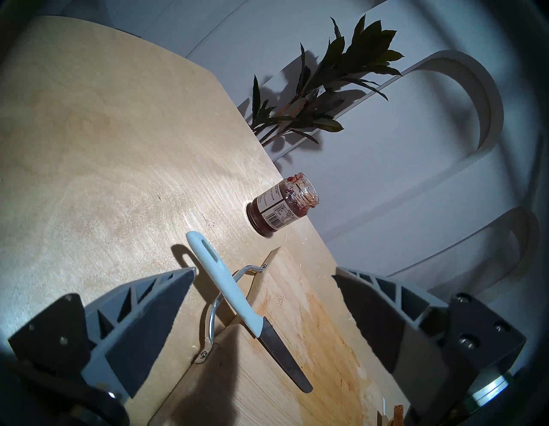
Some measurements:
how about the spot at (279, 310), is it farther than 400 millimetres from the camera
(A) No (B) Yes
(A) No
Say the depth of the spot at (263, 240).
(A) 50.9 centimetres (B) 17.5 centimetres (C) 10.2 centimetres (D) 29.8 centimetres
(D) 29.8 centimetres
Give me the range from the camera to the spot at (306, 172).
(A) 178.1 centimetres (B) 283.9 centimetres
(A) 178.1 centimetres
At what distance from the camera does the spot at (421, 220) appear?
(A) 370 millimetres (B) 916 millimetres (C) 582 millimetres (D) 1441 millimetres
(D) 1441 millimetres
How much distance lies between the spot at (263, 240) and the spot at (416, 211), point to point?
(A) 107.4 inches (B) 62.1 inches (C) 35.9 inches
(B) 62.1 inches
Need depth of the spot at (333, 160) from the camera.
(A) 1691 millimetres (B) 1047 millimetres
(A) 1691 millimetres
